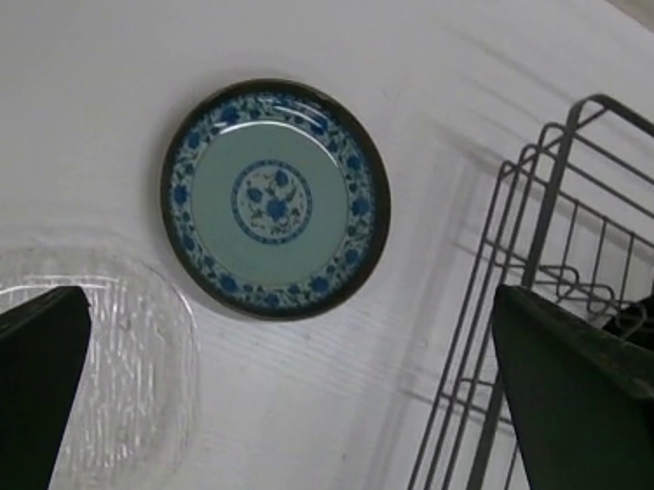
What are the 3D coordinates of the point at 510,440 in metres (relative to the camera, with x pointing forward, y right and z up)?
(0.490, 0.130, -0.138)

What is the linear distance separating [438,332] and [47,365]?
369mm

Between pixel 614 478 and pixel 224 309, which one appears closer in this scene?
pixel 614 478

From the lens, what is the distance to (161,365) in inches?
15.42

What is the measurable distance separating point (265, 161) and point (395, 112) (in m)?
0.105

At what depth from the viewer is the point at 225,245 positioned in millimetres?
413

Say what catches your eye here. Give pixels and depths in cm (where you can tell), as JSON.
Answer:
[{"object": "glass plate", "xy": [124, 356]}, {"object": "blue-patterned plate", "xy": [274, 199], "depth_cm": 42.9}]

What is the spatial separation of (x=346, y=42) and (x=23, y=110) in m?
0.214

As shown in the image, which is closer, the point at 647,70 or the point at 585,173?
the point at 585,173

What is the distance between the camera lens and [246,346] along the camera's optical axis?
41.5cm

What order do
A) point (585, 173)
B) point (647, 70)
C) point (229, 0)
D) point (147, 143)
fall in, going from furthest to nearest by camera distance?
point (647, 70) > point (585, 173) > point (229, 0) > point (147, 143)

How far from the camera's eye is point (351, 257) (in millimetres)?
442

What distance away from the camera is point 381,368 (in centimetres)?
45.1

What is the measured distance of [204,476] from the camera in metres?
0.397

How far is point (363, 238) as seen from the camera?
17.58 inches

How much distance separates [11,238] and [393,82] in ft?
0.883

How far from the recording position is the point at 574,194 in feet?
1.763

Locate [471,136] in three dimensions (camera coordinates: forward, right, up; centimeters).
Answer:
(50.1, 10.6, 7.9)
